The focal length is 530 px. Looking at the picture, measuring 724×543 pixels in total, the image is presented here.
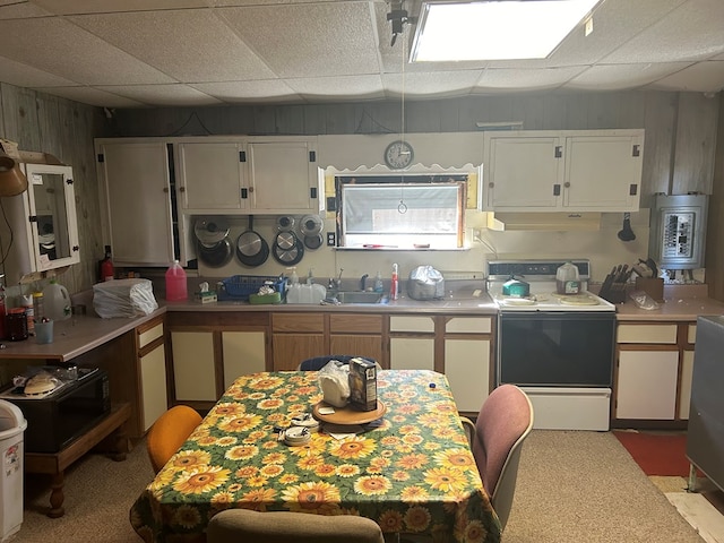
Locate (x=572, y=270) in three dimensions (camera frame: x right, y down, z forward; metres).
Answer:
(1.51, 0.00, 3.83)

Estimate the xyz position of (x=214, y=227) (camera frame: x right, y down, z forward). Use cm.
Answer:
(-112, -33, 407)

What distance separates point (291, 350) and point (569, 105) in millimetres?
2627

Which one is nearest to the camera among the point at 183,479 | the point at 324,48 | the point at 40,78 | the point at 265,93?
the point at 183,479

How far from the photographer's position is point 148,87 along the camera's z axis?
3.29 m

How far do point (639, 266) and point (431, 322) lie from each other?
155 cm

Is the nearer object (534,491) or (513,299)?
(534,491)

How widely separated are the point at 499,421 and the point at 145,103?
327cm

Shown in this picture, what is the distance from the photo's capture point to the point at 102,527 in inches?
102

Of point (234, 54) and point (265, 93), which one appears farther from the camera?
point (265, 93)

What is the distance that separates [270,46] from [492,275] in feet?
7.51

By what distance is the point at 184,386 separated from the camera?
3.82 metres

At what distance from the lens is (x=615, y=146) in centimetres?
357

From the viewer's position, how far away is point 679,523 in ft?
8.41

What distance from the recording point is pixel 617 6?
6.56 feet

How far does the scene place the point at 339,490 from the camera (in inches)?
61.7

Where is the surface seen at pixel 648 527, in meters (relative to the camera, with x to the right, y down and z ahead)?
(1.36, 1.21, 2.53)

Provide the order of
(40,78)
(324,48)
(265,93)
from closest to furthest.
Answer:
(324,48), (40,78), (265,93)

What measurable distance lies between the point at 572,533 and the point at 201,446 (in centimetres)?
178

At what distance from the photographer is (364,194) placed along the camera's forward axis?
4051 millimetres

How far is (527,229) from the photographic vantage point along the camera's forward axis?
3689mm

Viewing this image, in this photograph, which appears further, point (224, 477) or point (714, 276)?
point (714, 276)

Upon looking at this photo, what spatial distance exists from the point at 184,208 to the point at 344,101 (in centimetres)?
140
